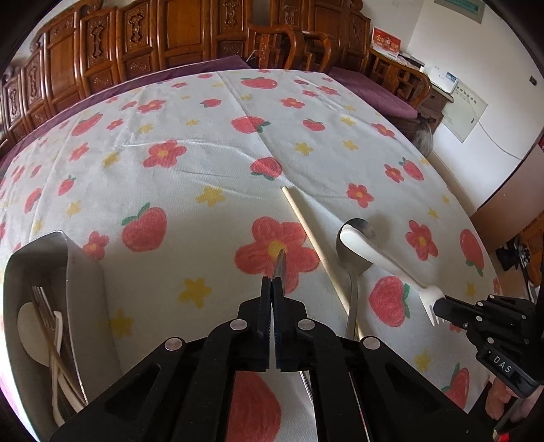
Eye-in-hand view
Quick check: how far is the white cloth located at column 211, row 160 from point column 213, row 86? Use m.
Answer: Roughly 0.247 m
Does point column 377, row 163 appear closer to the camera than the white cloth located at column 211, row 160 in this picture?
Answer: No
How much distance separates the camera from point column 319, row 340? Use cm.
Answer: Roughly 6.8 cm
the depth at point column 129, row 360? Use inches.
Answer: Roughly 4.4 in
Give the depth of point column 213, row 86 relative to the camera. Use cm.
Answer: Roughly 33.9 cm
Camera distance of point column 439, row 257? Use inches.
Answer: Roughly 7.9 in
